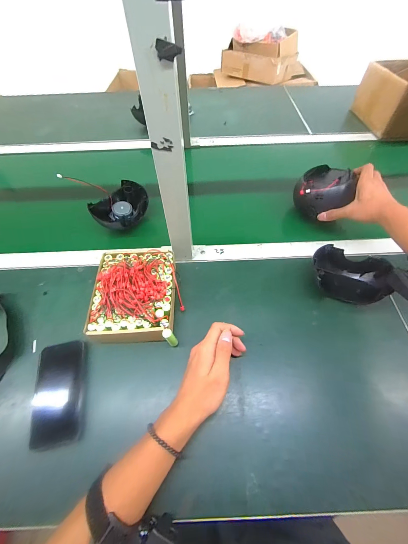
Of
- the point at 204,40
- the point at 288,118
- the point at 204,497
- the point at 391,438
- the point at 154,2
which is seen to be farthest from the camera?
the point at 204,40

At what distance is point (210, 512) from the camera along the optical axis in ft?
1.005

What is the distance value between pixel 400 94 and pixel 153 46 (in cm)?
77.9

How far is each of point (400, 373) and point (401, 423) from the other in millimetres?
74

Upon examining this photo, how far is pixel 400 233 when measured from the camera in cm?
38.3

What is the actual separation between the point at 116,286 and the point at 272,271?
0.303m

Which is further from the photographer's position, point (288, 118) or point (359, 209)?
point (288, 118)

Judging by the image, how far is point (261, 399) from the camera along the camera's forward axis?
37.7 centimetres

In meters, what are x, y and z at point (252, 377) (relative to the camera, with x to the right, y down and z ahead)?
(0.079, 0.172, 0.401)

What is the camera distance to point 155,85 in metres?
0.261

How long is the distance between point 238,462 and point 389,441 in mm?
219

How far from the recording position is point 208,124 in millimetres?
846

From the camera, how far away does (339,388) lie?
0.391 meters

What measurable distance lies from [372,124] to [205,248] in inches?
27.29

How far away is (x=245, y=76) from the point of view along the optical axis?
5.432 feet

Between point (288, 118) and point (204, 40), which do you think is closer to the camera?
point (288, 118)

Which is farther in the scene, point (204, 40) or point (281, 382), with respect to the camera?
point (204, 40)

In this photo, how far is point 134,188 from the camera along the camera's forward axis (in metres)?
0.559

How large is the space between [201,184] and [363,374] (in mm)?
691

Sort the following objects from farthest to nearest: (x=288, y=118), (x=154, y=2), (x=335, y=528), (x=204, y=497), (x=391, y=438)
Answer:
(x=288, y=118)
(x=335, y=528)
(x=391, y=438)
(x=204, y=497)
(x=154, y=2)

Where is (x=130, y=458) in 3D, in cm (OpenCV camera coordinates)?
(-8.9, 22.6, 29.7)

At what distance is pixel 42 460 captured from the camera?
1.137 feet

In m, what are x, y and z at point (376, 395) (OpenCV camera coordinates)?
(0.270, 0.194, 0.384)
